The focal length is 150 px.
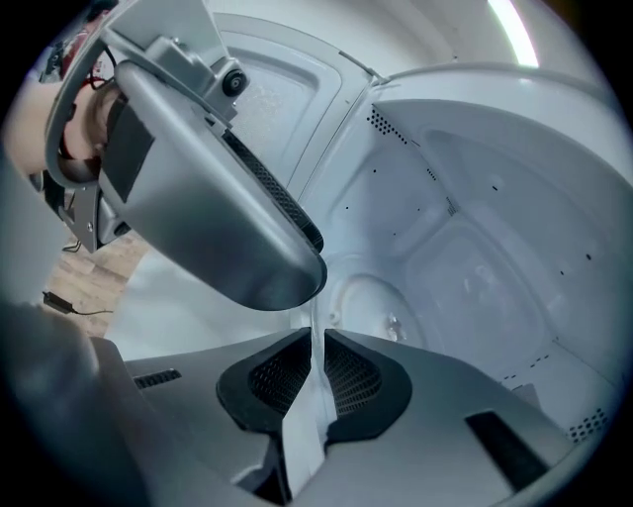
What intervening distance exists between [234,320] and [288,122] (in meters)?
0.212

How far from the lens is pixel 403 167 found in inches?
6.48

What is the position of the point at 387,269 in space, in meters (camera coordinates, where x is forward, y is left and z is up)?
(0.274, -0.134, -0.033)

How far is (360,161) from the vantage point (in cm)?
15.1

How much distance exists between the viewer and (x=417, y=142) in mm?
121

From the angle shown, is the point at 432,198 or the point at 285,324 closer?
the point at 285,324

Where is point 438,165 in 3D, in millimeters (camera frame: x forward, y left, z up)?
(138, -147, 106)

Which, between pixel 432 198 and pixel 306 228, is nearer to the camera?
pixel 306 228

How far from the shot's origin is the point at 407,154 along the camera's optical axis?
14.6 cm

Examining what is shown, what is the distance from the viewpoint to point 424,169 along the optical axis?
16.2cm

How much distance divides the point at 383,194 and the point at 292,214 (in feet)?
0.540

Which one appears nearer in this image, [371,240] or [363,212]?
[363,212]

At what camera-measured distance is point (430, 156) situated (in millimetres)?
132

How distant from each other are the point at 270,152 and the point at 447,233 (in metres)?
0.330

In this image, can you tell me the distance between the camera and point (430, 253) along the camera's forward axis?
26.7 centimetres

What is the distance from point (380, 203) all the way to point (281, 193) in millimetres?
178

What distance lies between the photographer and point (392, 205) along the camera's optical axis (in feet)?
0.730

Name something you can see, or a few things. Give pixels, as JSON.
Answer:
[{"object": "turntable plate", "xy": [305, 421]}]
